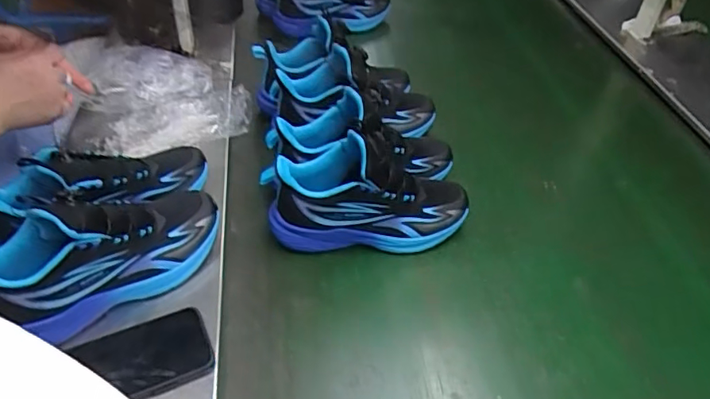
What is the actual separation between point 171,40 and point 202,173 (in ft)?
1.21

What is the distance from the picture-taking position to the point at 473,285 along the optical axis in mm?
658

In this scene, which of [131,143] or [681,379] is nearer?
[681,379]

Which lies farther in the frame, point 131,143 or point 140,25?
point 140,25

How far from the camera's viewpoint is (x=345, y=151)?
2.178 ft

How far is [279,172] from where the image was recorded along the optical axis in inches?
24.83

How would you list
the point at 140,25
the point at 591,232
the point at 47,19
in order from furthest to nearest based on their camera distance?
the point at 47,19
the point at 140,25
the point at 591,232

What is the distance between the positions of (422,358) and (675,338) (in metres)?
0.30

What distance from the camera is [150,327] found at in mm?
558

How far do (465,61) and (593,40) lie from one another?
283 mm

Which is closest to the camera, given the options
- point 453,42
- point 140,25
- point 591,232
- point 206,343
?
point 206,343

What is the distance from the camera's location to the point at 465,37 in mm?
1107

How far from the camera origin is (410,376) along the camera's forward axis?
56.4 centimetres

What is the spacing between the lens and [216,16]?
1.02 metres

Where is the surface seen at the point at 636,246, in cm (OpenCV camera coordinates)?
(38.4, 6.4, 72.9)

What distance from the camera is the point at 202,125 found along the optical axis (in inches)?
31.57

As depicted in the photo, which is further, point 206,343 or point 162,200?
point 162,200

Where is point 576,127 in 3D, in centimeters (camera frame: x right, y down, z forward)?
(54.3, -17.6, 130.7)

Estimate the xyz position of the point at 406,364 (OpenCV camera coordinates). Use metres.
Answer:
(0.055, 0.177, 0.575)

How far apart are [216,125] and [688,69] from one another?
973 millimetres

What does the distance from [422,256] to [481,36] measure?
60.6 cm

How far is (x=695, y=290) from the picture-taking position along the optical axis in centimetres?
67.7

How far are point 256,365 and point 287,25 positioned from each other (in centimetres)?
70.0
